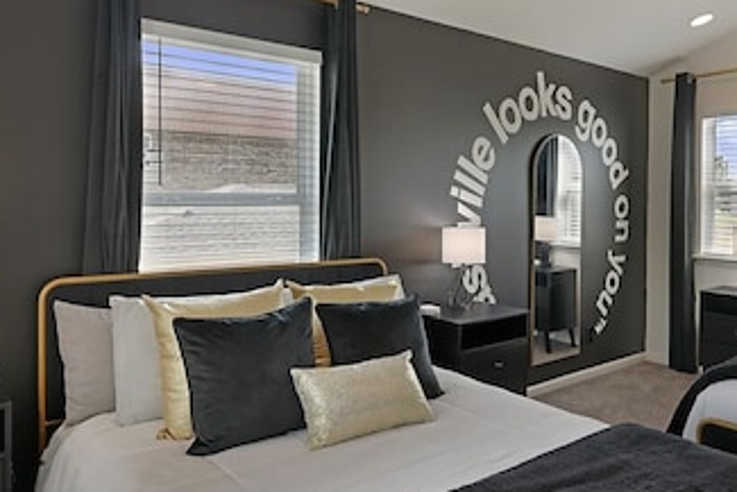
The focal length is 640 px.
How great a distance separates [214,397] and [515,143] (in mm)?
2824

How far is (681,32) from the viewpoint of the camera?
4358mm

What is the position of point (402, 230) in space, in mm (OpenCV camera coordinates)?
(212, -100, 3720)

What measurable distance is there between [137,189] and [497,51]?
2461 mm

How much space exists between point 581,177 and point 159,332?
11.0ft

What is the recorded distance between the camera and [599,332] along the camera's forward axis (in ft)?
16.1

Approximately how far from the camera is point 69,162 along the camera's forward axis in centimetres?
271

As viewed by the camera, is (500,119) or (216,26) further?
(500,119)

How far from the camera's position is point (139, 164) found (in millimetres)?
2773

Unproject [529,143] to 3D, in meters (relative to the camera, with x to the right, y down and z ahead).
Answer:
(1.13, -0.71, 4.31)

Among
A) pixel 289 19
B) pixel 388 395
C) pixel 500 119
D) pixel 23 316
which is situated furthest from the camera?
pixel 500 119

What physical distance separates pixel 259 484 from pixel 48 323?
126 cm

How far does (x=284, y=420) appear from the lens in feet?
7.18

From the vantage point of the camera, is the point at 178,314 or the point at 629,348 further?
the point at 629,348

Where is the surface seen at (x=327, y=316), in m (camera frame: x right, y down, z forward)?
(-0.14, 0.26, 2.50)

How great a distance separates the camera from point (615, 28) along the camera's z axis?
4120 mm

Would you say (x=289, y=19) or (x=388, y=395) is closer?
(x=388, y=395)

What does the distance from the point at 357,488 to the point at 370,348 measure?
72 cm

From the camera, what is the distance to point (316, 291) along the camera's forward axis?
2.81m

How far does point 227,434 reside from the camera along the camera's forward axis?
2105 mm

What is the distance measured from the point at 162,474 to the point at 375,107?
2.26m

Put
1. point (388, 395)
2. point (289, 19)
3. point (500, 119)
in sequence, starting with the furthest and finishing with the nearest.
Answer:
point (500, 119) → point (289, 19) → point (388, 395)

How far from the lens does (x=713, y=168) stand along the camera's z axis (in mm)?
4836
